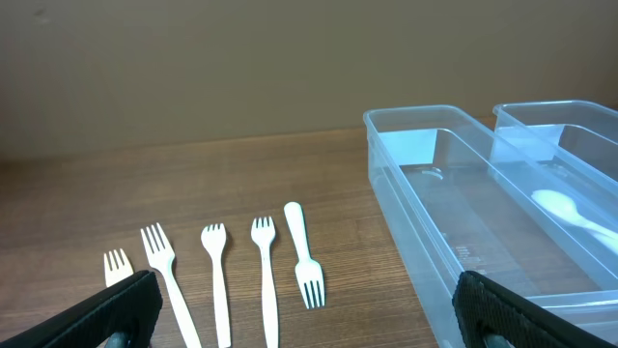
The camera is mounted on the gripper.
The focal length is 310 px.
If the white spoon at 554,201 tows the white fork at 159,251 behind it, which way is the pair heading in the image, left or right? Right
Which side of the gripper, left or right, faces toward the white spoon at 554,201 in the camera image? Right
